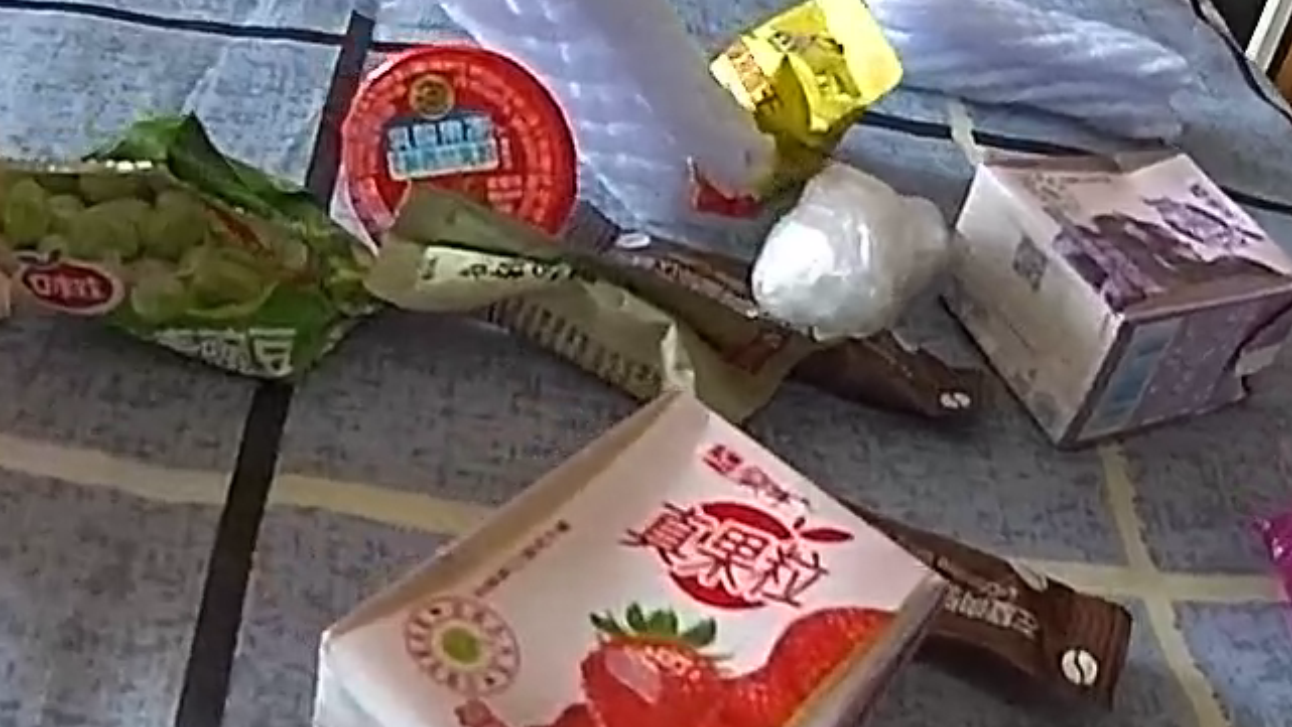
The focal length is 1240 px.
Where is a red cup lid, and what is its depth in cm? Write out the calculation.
Position in the image: (456, 148)
Edge pixels: (339, 136), (571, 136)
Size in pixels = 571 - 339 = 232 px
Physical size ≈ 4.5 cm
Distance = focal length · physical size / size in pixels = 1240 · 4.5 / 232 = 24.1 cm
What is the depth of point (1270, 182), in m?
0.33
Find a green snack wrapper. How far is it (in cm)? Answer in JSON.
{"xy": [162, 256], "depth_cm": 20.2}
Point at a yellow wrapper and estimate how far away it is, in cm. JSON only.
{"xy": [805, 71], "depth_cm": 26.5}
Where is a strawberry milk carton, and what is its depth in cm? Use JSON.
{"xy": [613, 697], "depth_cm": 14.5}
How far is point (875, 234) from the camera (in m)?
0.21
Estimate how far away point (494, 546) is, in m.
0.16
